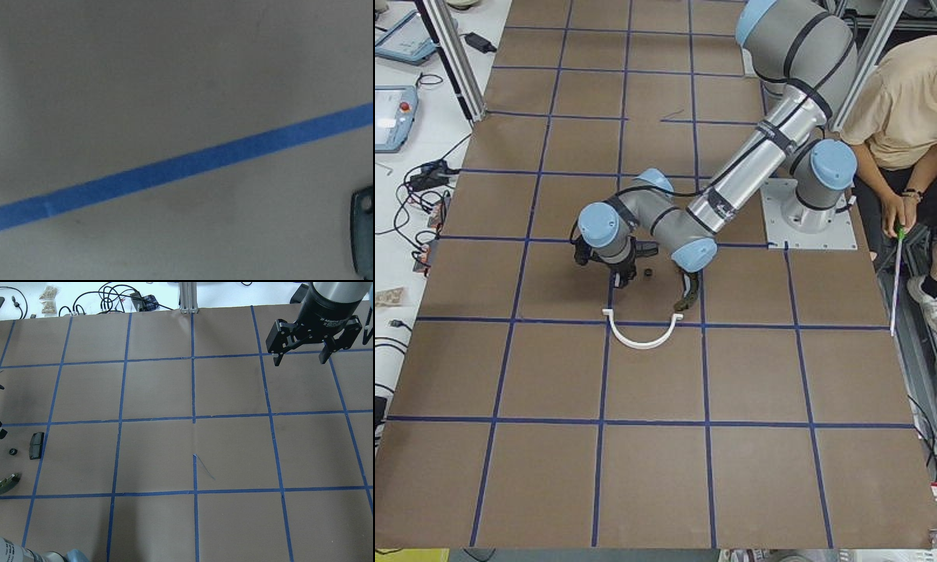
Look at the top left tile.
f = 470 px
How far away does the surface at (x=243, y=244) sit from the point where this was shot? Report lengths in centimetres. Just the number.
20.8

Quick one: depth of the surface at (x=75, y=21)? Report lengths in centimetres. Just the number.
17.6

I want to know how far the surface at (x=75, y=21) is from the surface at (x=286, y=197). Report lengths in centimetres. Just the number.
11.4

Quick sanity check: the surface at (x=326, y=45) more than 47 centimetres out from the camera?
no

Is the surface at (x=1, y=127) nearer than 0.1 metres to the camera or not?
no

